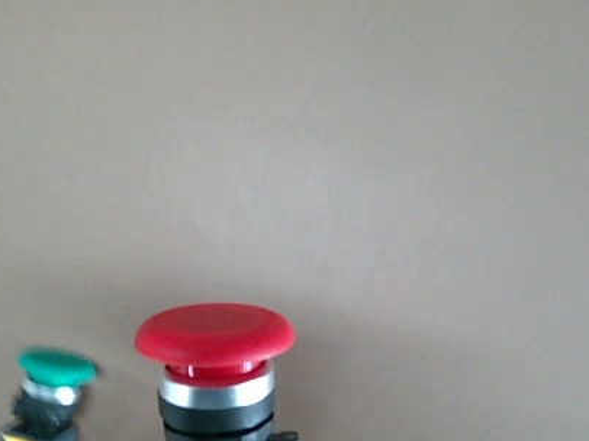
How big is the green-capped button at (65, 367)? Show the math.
True size ~ 3.5 cm
Edge pixels: (22, 367), (95, 367)
Apparent size = 95 - 22 = 73 px
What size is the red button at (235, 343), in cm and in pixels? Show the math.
True size ~ 3.7 cm
Edge pixels: (135, 343), (292, 343)
Apparent size = 292 - 135 = 157 px
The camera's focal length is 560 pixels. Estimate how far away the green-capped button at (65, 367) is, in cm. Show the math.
Depth = focal length * true size / apparent size = 560 * 3.5 / 73 = 26.8 cm
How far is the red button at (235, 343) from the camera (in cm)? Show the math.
Depth = focal length * true size / apparent size = 560 * 3.7 / 157 = 13.2 cm
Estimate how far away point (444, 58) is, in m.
0.28
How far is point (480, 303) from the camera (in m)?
0.29
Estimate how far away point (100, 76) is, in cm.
29.2
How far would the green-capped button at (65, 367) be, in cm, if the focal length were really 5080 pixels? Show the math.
Depth = focal length * true size / apparent size = 5080 * 3.5 / 73 = 243.6 cm
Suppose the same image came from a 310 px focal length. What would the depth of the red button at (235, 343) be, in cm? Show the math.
Depth = focal length * true size / apparent size = 310 * 3.7 / 157 = 7.3 cm
